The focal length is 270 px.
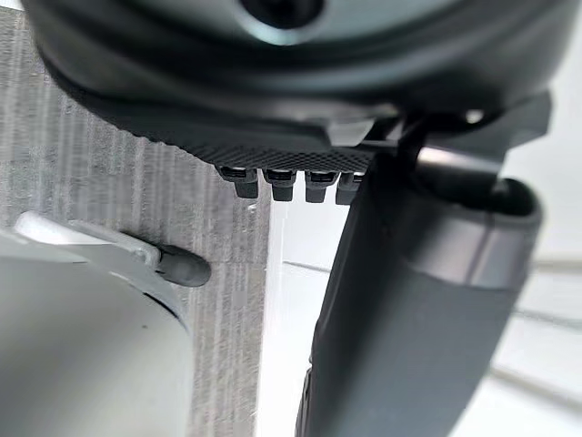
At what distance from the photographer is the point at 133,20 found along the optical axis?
4.0 cm

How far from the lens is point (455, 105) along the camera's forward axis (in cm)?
4.7

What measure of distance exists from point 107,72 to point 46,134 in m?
0.62

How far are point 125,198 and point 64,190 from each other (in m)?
0.10

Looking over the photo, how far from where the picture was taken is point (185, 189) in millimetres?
564

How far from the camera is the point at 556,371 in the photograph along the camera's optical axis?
183mm

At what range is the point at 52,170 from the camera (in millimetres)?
482

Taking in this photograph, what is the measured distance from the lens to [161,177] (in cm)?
54.8

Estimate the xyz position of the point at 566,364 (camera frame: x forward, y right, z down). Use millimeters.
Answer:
(178, 176, 89)

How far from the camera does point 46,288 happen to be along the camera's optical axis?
142 mm

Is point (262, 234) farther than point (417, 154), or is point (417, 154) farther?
point (262, 234)

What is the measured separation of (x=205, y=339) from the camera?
57.7cm

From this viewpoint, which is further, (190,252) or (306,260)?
(190,252)

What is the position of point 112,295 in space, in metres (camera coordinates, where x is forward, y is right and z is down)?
(0.169, -0.119, 0.039)

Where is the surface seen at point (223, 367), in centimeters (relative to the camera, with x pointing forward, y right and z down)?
(59.1, -17.4, 29.4)

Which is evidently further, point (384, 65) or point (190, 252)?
point (190, 252)

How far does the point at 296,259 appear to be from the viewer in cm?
48.6

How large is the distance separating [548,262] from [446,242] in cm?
21.4

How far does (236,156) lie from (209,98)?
2.6 cm

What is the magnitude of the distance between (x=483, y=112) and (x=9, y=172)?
0.68 meters

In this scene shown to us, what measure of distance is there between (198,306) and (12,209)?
0.36m

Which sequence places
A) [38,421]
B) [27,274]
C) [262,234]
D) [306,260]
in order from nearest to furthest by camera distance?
1. [38,421]
2. [27,274]
3. [306,260]
4. [262,234]

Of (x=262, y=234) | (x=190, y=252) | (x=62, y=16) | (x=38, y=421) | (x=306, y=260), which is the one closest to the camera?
(x=62, y=16)
